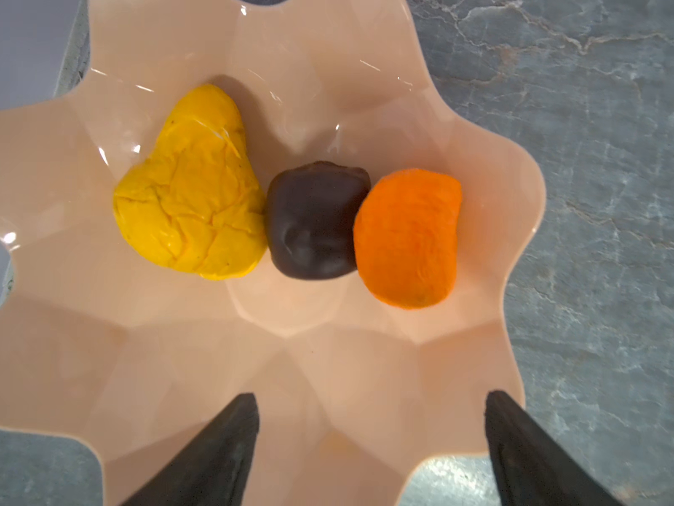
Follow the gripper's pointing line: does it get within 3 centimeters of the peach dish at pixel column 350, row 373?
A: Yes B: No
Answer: B
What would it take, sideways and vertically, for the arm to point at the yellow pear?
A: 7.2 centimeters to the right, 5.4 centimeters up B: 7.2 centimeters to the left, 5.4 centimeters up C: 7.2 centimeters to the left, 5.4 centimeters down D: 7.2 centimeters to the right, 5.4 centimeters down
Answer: B
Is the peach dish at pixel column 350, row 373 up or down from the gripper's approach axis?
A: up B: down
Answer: B
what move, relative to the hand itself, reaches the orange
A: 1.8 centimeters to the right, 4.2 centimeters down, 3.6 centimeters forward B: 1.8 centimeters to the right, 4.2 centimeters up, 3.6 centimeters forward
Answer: B
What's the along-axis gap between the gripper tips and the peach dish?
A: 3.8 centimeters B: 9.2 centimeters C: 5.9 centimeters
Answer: C
